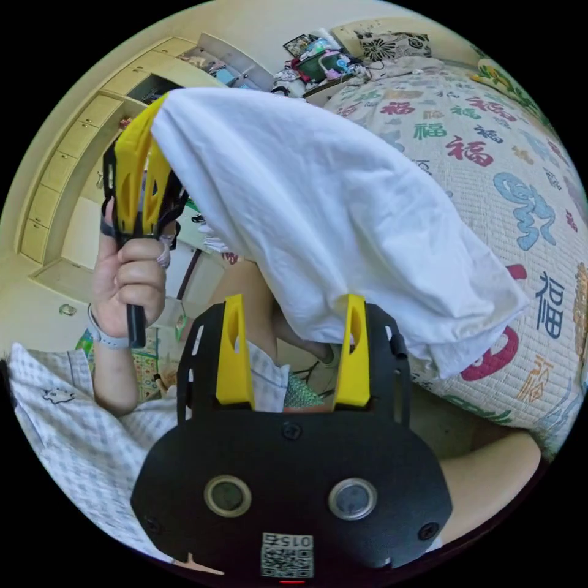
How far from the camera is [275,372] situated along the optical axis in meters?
0.26

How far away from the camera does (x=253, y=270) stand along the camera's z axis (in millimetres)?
403

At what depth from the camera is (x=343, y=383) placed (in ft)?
0.21

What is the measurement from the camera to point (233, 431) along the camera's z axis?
4.3 cm

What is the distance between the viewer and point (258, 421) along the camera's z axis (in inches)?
1.83

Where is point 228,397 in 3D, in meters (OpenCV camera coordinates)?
(-0.026, 0.038, 0.058)

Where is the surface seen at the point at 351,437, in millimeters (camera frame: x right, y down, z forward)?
(17, 43, 42)

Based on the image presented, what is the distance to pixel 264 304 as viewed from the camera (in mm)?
366

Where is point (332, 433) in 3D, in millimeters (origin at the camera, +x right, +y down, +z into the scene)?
(11, 42, 43)

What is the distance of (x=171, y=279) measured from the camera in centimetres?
210.9

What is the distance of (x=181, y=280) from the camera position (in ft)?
7.28

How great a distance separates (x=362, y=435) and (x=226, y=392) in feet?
0.17

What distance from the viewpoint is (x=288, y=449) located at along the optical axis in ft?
0.13
